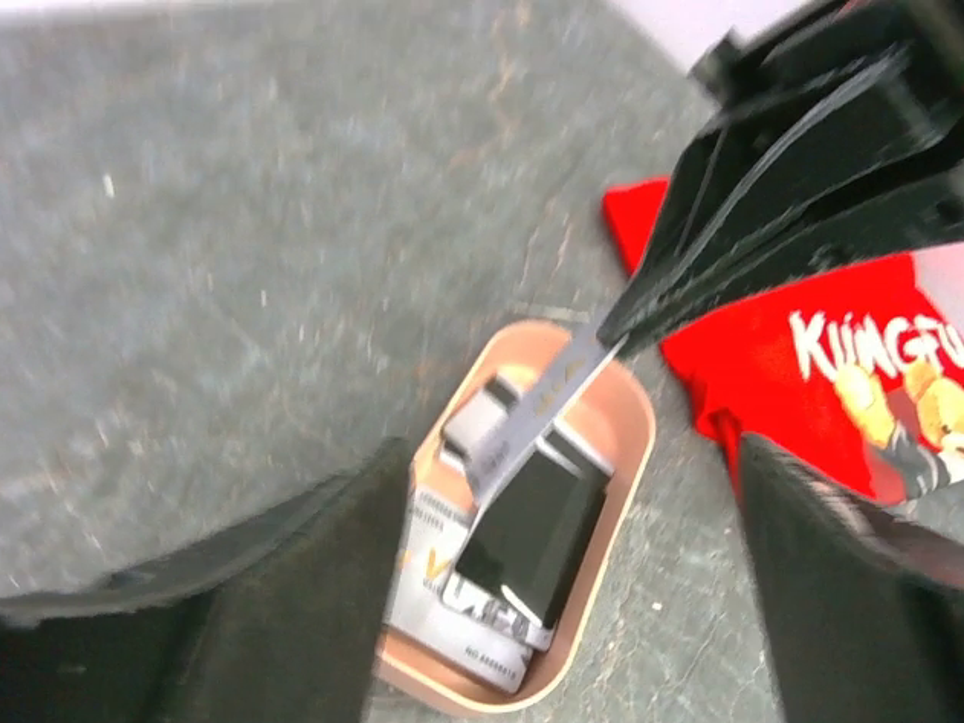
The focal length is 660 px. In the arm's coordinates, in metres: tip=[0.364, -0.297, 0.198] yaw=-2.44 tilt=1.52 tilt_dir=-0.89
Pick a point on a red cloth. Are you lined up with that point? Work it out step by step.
Red cloth: at (761, 390)
Where the gripper would land if it went straight down: (411, 638)
Gap right in the picture ≈ 0.210 m
Gap up in the picture ≈ 0.182 m
Picture right, in the arm's axes = (cos(yaw), sin(yaw)) = (cos(-2.44), sin(-2.44)) = (-0.764, -0.645)
Picture up, in the arm's axes = (-sin(yaw), cos(yaw)) = (0.645, -0.764)
Move = gap right × picture right + gap up × picture up = 0.210 × (-0.764, -0.645) + 0.182 × (0.645, -0.764) = (-0.043, -0.274) m
Target = tip + move = (0.364, -0.297) + (-0.043, -0.274) = (0.321, -0.571) m
Distance to move = √((-0.043)² + (-0.274)²) = 0.277 m
Lined up (within 0.02 m)? 0.277 ≥ 0.02, so no
